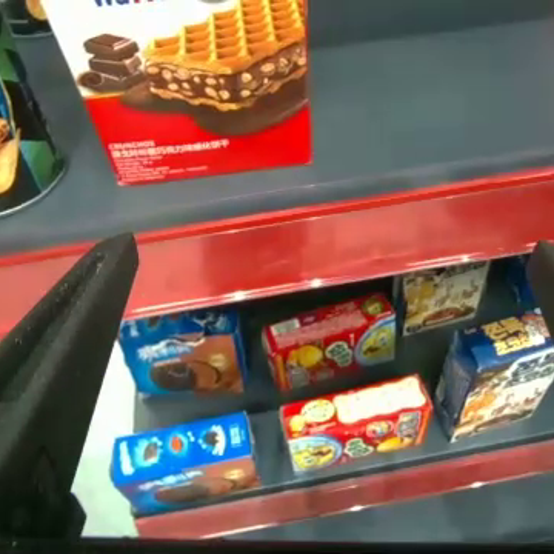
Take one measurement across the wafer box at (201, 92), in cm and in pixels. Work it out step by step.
Actual size ~ 9.3 cm
Edges: (80, 92), (305, 92)
Size in pixels = 305 - 80 = 225 px
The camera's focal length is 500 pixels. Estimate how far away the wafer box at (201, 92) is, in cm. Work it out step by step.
Distance from the camera = focal length * actual size / size in pixels = 500 * 9.3 / 225 = 20.7 cm
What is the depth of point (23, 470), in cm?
7.4
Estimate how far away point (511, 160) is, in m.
0.239
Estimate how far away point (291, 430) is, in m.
0.490
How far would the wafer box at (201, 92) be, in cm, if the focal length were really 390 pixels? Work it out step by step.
Distance from the camera = focal length * actual size / size in pixels = 390 * 9.3 / 225 = 16.1 cm
